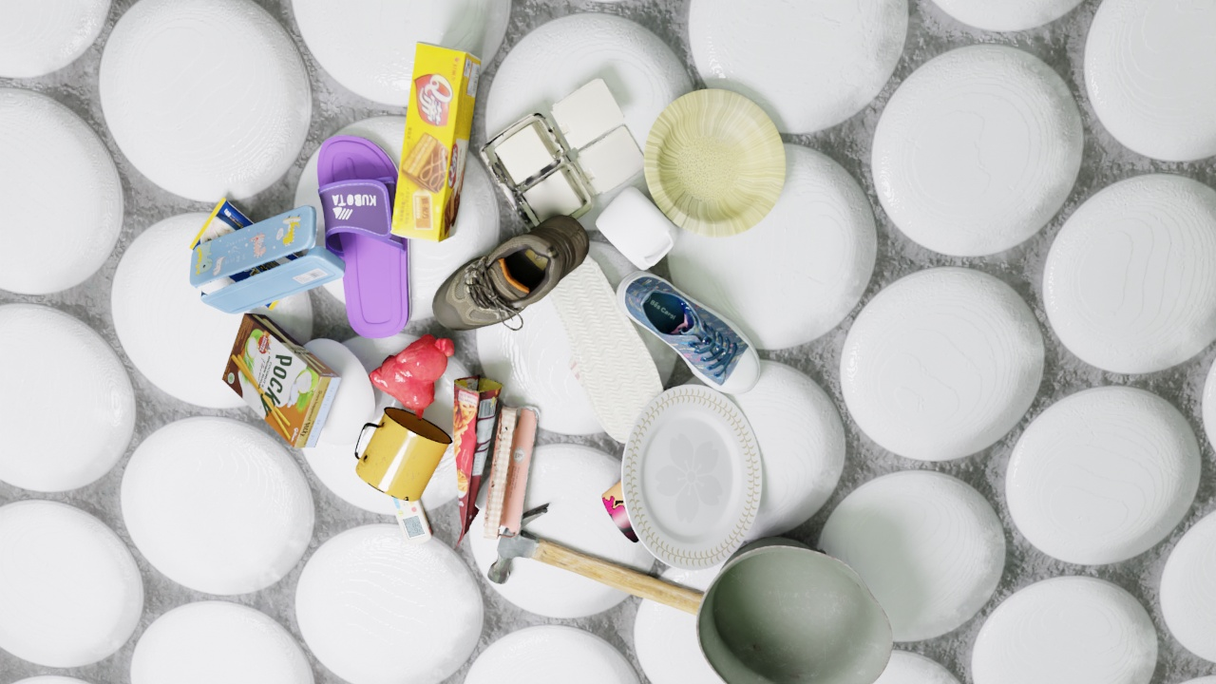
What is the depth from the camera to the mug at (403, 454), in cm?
115.9
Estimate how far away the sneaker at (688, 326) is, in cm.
112.7
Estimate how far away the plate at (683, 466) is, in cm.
115.3
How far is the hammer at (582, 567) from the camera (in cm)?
125.3
